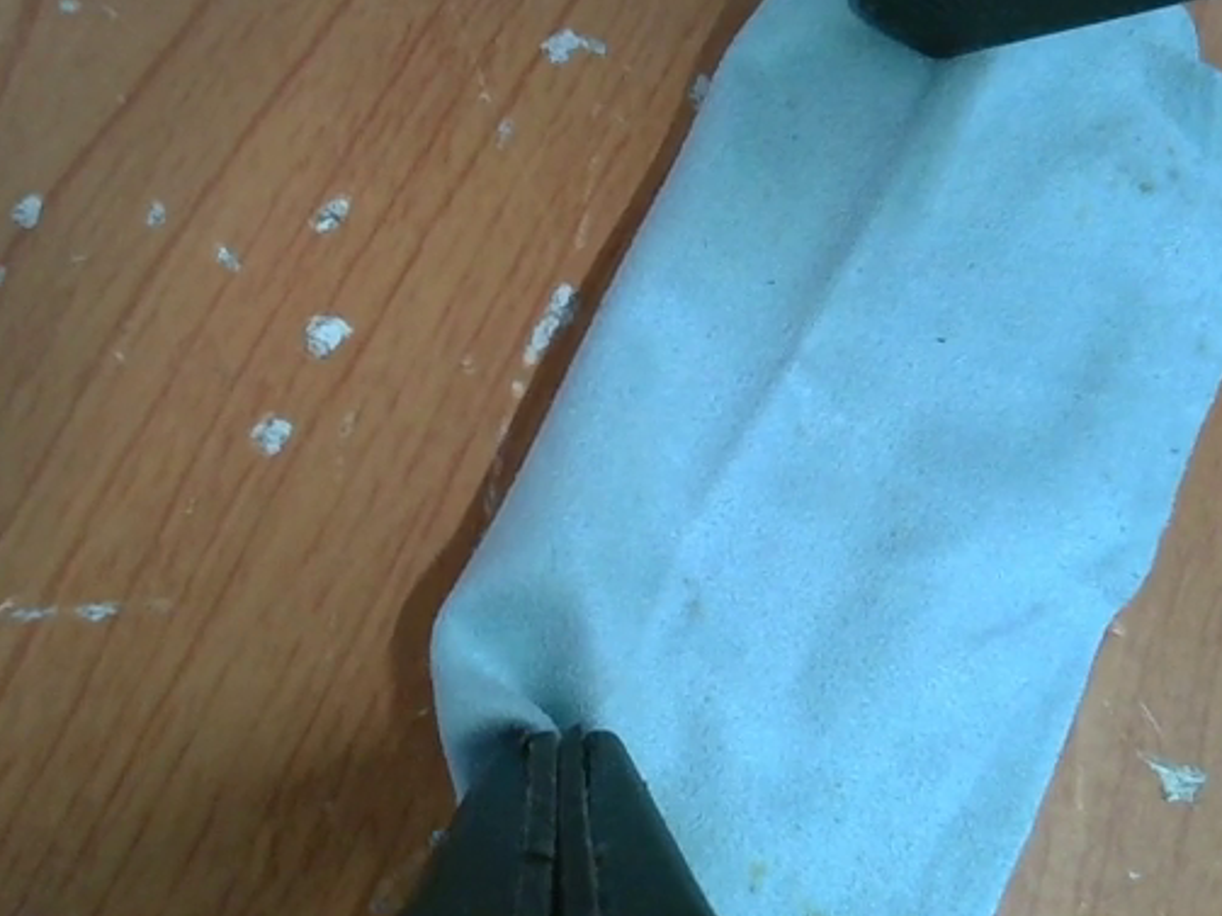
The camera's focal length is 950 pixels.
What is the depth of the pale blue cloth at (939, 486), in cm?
11.4
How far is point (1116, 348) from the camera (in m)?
0.116
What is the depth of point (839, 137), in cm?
11.5
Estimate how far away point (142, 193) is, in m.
0.102
